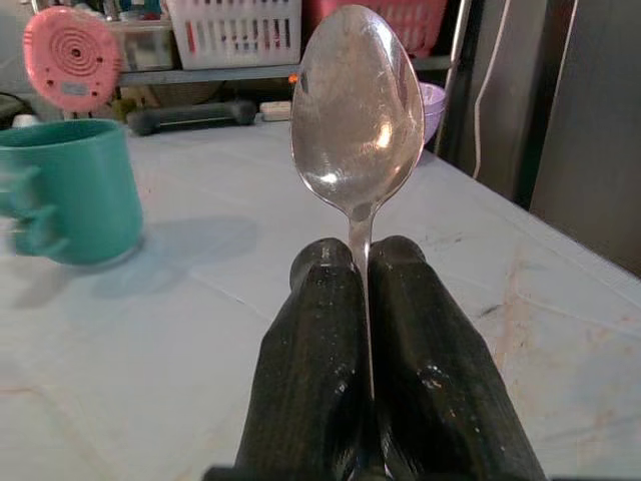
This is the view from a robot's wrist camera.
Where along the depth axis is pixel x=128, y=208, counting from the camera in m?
I'd estimate 0.294m.
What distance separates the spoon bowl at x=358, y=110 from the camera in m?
The depth is 0.113m.
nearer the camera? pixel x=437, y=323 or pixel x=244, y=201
Looks like pixel x=437, y=323.
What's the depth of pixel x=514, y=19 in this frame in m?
The depth is 0.691m.
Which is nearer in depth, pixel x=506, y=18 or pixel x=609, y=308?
Pixel x=609, y=308 sits closer.
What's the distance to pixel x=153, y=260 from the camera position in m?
0.300m from the camera.
